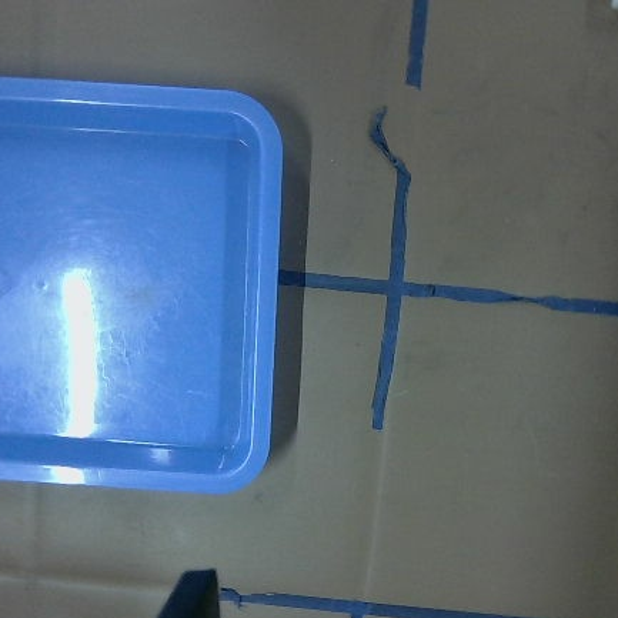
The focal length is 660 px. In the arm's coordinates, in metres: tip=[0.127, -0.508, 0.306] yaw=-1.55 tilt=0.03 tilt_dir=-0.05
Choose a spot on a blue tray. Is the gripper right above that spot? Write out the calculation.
Blue tray: pixel (94, 234)
Going straight down, the gripper lands at: (385, 389)
Offset right in the picture: about -0.199 m
Offset up in the picture: about 0.113 m
Picture right, in the arm's axes = (cos(yaw), sin(yaw)) = (cos(-1.55), sin(-1.55)) = (0.021, -1.000)
Picture up, in the arm's axes = (-sin(yaw), cos(yaw)) = (1.000, 0.021)
Move = offset right * picture right + offset up * picture up = -0.199 * (0.021, -1.000) + 0.113 * (1.000, 0.021) = (0.109, 0.201) m
Target = tip + move = (0.127, -0.508) + (0.109, 0.201) = (0.236, -0.307) m
Length of the move = sqrt(0.109^2 + 0.201^2) = 0.229 m
Lined up (within 0.02 m)? 0.229 >= 0.02, so no
